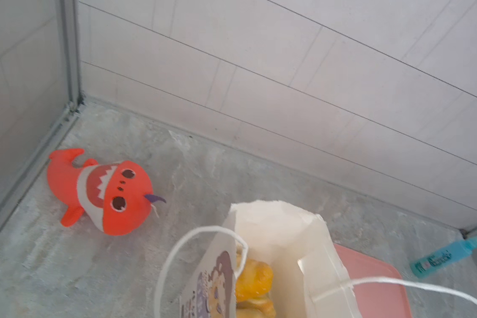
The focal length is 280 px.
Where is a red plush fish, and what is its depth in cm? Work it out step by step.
Pixel: (105, 191)
Edges: (48, 182), (152, 202)
Span in the image = sqrt((152 - 48)**2 + (202 - 182)**2) = 106 px
Actual span ~ 18.0 cm
Distance = focal length * actual span / span in the image = 280 * 18.0 / 106 = 47.5 cm
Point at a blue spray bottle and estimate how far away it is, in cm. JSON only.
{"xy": [458, 250], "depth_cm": 67.0}
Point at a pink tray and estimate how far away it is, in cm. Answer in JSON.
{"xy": [382, 300], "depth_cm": 61.0}
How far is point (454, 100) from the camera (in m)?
0.622
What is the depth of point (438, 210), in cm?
84.7
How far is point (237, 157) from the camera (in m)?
0.718
